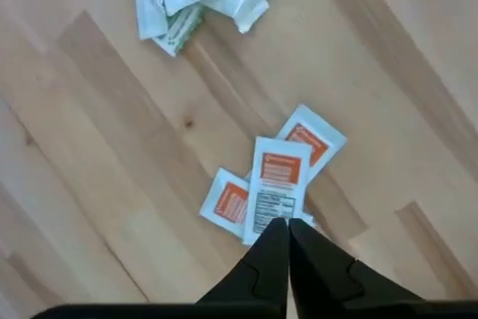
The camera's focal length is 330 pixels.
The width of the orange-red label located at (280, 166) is 2.1 cm.
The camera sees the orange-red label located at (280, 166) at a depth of 18.7 cm.
